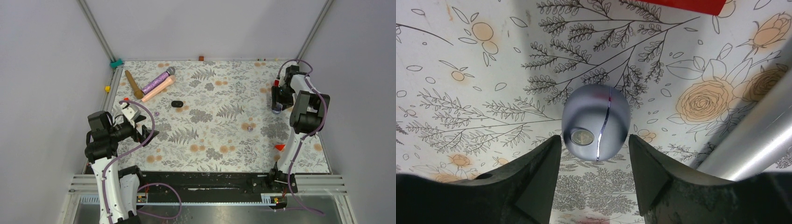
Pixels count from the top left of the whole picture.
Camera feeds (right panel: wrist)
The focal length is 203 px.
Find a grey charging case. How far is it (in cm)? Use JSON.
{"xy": [595, 124], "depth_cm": 13.0}
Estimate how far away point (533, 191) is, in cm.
8.5
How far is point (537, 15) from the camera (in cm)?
11.5
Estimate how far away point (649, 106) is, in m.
0.153
